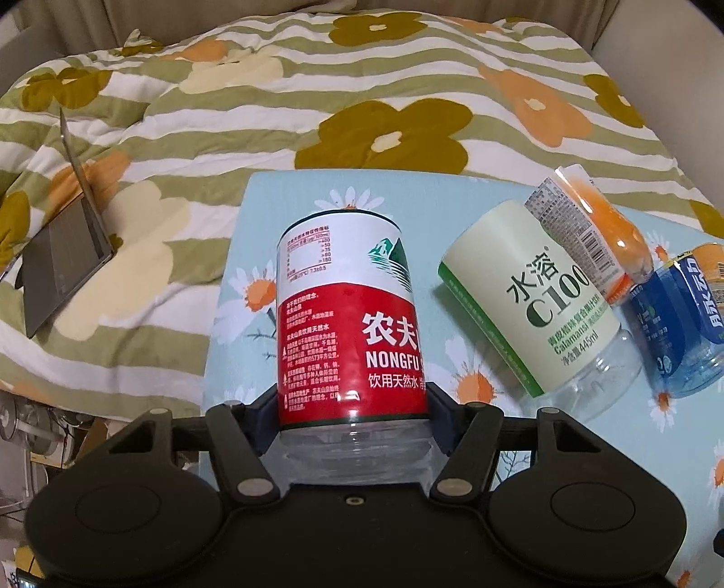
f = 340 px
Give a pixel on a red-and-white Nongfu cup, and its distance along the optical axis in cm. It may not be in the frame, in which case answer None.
(x=349, y=326), 11.6 centimeters
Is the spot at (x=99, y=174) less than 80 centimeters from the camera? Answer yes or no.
Yes.
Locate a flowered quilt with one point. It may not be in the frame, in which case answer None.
(x=317, y=91)
